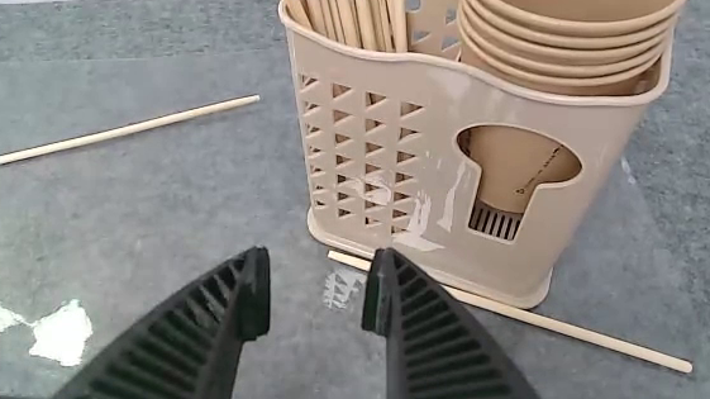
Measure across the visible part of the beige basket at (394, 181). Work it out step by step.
Actual span: about 13.5 cm
Edges: (291, 61), (600, 184)
Span in the image = sqrt((600 - 291)^2 + (184 - 61)^2) = 333 px
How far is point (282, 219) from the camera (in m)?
0.357
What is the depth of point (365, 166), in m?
0.276
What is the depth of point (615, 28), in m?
0.178
